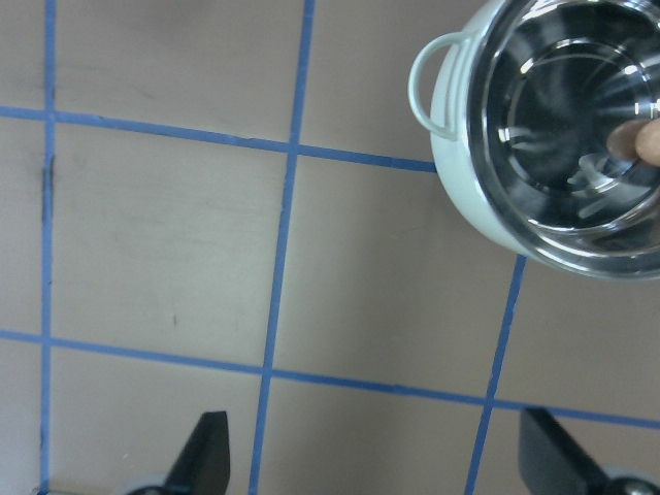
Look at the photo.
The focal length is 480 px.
From the camera's point of view, how much farther is the spot at pixel (146, 459) than the spot at pixel (386, 174)? Answer in a sentence.
I'd say 72 millimeters.
For this image, determine the depth of the spot at pixel (229, 84). Tell me briefly.
Looks like 455 millimeters.
How far from the camera would you say the spot at pixel (598, 179) is? Answer in a sentence.
The spot at pixel (598, 179) sits about 411 millimeters away.
Let me know the depth of the spot at pixel (37, 91). Tell me briefly.
Roughly 461 millimeters.
